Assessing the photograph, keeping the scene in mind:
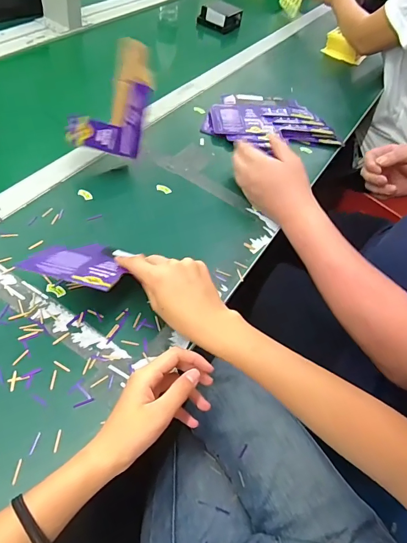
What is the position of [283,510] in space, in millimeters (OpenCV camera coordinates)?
(98, 292, 460)

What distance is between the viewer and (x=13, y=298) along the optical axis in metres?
0.427

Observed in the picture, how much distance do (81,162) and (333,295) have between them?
41.4 centimetres

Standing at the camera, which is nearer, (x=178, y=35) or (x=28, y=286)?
(x=28, y=286)

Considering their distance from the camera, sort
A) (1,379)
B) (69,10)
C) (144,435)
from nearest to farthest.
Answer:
(144,435), (1,379), (69,10)

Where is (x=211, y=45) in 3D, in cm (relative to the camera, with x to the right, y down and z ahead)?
(2.1, -60.3, 100.4)

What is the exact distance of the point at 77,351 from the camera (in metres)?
0.404

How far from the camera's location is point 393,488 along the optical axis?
317 mm

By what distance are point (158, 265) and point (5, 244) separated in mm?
218

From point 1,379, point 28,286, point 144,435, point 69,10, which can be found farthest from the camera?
point 69,10

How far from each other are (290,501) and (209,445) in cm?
12.1

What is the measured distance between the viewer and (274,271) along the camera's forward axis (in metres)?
0.622

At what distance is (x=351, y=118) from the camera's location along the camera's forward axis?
771 mm

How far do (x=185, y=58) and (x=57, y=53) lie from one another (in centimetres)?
41.8

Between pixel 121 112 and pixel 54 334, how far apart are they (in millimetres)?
323

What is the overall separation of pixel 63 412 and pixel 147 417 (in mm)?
102

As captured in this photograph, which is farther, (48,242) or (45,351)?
(48,242)

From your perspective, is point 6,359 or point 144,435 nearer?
point 144,435

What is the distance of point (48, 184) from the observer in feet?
1.772

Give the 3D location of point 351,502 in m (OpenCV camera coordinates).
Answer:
(0.186, 0.291, 0.474)

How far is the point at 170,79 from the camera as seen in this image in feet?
3.967

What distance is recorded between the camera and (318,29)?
1.087 metres

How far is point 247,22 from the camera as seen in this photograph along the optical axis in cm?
148.0
